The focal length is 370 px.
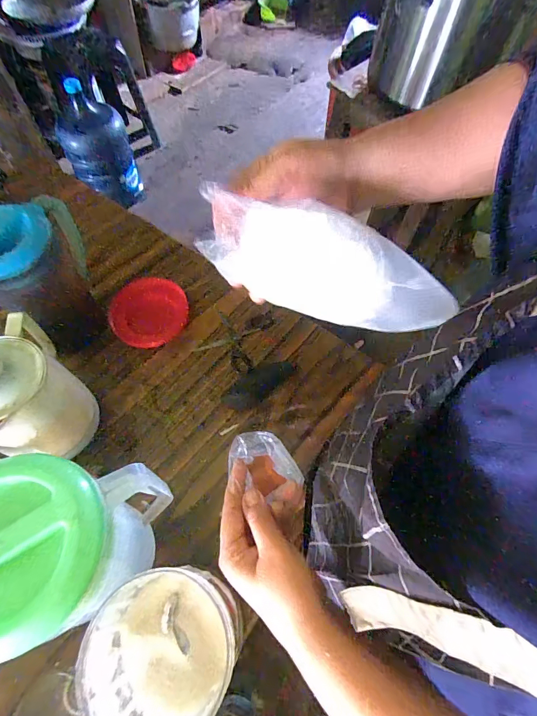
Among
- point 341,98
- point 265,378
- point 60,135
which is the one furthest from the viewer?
point 60,135

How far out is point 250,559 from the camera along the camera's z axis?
0.909 ft

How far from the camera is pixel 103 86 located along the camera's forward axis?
1.88 meters

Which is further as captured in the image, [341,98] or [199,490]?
[341,98]

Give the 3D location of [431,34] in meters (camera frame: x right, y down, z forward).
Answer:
(0.398, -0.788, 0.895)

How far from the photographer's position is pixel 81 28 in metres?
1.62

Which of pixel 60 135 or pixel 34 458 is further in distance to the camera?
pixel 60 135

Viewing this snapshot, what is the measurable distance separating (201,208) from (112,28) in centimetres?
106.5

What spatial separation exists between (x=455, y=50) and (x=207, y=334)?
3.290 ft

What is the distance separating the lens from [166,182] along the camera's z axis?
2018 mm

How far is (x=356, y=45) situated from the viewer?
150.4cm

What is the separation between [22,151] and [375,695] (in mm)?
1768

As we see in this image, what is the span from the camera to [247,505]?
0.30 meters

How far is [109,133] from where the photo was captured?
1.58m

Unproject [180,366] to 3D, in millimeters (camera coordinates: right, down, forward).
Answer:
(-158, 15, 658)

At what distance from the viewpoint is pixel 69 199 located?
5.015 ft

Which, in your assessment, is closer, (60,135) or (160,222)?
(60,135)

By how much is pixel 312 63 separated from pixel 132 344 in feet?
7.47

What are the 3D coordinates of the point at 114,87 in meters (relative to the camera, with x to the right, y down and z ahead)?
(-0.796, -1.394, 1.893)

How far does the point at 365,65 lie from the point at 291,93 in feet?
4.02

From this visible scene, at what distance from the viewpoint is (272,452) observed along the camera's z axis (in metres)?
0.35

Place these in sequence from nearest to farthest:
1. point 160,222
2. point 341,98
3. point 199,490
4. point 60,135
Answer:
point 199,490 < point 341,98 < point 60,135 < point 160,222

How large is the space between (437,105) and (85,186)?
1.59m
